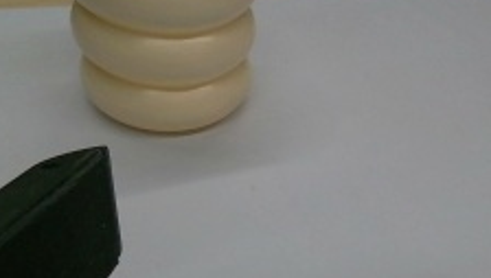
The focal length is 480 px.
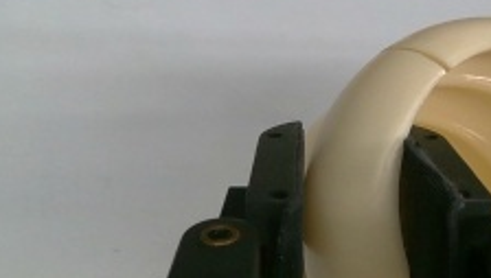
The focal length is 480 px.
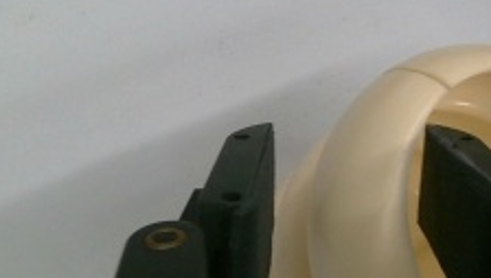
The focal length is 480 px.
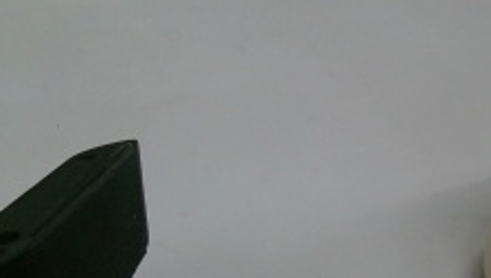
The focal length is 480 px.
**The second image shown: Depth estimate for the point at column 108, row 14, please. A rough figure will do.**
23cm.

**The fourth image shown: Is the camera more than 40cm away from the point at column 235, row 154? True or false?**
False.

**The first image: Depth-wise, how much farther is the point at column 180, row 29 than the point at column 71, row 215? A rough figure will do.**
17cm.

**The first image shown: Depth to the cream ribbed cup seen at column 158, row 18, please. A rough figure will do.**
24cm.

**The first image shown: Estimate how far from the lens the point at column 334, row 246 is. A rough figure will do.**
24cm.

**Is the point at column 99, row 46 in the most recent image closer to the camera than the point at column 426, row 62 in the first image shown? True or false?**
True.

